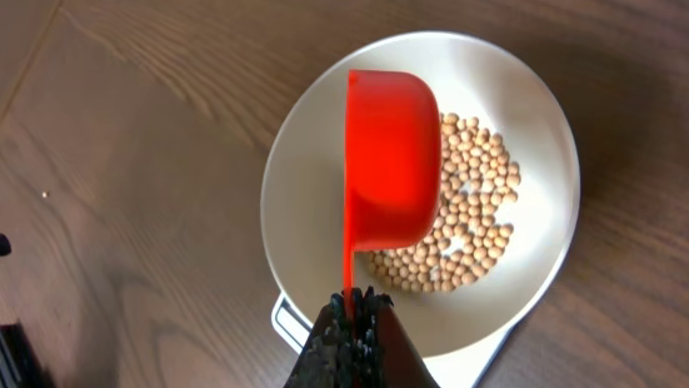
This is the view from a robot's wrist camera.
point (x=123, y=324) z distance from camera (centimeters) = 44.2
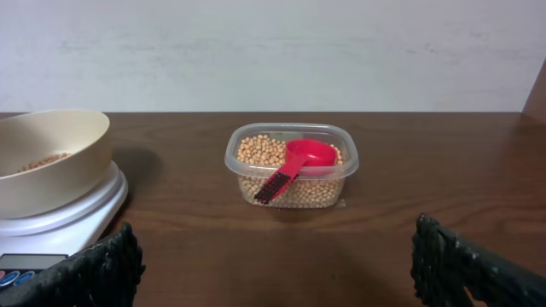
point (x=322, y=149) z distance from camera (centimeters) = 34.6
